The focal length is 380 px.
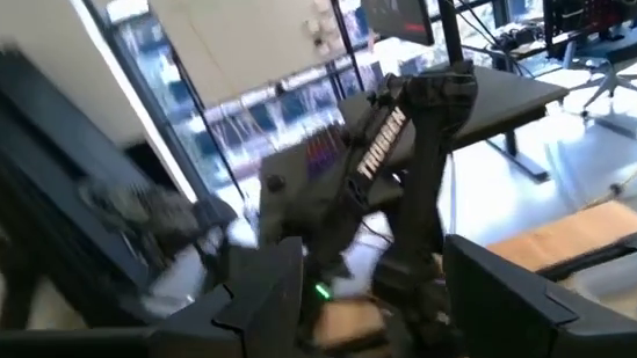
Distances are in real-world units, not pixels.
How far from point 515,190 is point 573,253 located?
1.83 metres

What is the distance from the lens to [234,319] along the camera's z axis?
0.204 ft

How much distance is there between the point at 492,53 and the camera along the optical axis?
2.12m

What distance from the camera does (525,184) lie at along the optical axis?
87.89 inches

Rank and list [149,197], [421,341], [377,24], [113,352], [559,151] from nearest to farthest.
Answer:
1. [113,352]
2. [421,341]
3. [377,24]
4. [149,197]
5. [559,151]

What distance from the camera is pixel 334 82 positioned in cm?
314.6

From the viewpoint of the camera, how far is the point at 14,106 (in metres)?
2.33

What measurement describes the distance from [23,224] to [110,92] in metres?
3.01

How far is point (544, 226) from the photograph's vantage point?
65.7 centimetres

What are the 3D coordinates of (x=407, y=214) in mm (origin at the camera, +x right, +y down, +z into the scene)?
(112, 45, 463)

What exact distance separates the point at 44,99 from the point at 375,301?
2.81 m

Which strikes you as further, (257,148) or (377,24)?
(257,148)

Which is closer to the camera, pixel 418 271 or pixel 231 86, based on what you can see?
pixel 418 271

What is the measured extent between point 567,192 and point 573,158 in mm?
397

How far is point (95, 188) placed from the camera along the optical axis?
1565mm

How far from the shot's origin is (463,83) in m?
0.44

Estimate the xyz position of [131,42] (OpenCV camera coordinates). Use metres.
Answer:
(-1.443, -1.061, 3.005)

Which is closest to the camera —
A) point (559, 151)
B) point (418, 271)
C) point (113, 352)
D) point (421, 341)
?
point (113, 352)

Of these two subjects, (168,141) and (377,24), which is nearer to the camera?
(377,24)

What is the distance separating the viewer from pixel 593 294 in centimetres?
47.5

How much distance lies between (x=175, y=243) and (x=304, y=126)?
6.272 feet

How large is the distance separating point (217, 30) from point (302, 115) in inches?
36.45

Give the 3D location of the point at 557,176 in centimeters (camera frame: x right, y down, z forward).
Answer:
(144.9, -1.4, 218.4)
